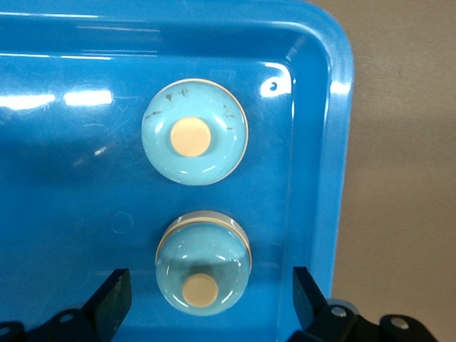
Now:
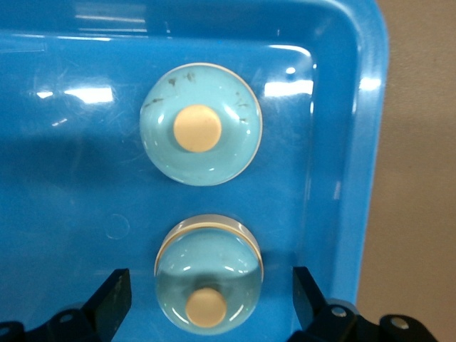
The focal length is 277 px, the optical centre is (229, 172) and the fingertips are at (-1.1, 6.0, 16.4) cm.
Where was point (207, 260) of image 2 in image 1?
[202, 250]
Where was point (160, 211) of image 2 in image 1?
[160, 208]
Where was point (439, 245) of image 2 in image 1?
[409, 236]
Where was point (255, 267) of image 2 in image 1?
[244, 256]
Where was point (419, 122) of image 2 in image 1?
[388, 127]
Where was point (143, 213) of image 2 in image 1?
[145, 210]
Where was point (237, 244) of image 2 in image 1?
[228, 236]
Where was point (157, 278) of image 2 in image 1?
[158, 266]
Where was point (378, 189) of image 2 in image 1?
[353, 187]
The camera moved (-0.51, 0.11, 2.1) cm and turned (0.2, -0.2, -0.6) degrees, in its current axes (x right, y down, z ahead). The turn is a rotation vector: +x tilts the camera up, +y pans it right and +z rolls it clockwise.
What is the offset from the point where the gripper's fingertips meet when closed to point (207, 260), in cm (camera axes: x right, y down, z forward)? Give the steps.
Same point in image 1: (202, 250)
Lens distortion: small
With the camera's turn undone = (202, 250) rotated by (-0.2, 0.2, 0.6) degrees = (202, 251)
Shift in y = 251 − 260 = -9 px, too small to triangulate
Depth by eye ≈ 13.6 cm
Right of the camera = (x − centre x) × depth ÷ focal length = (207 − 229) × 13.6 ÷ 277 = -1.1 cm
Down from the camera = (y − centre y) × depth ÷ focal length = (260 − 172) × 13.6 ÷ 277 = 4.3 cm
Offset = (right, down, depth) − fingertips = (-1.1, 4.3, 13.6) − (-1.1, 6.0, 16.4) = (0.0, -1.7, -2.8) cm
If I closed now, would that point be between the fingertips? no
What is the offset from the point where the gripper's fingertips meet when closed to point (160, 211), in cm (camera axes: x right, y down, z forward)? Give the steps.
Same point in image 1: (160, 208)
Lens distortion: small
With the camera's turn undone = (160, 208) rotated by (-0.2, 0.2, 0.6) degrees = (161, 208)
Shift in y = 208 − 211 = -3 px, too small to triangulate
Depth by eye ≈ 16.5 cm
Right of the camera = (x − centre x) × depth ÷ focal length = (160 − 229) × 16.5 ÷ 277 = -4.1 cm
Down from the camera = (y − centre y) × depth ÷ focal length = (211 − 172) × 16.5 ÷ 277 = 2.3 cm
Offset = (right, down, depth) − fingertips = (-4.1, 2.3, 16.5) − (-1.1, 6.0, 16.4) = (-3.0, -3.7, 0.1) cm
If I closed now, would that point be between the fingertips? no
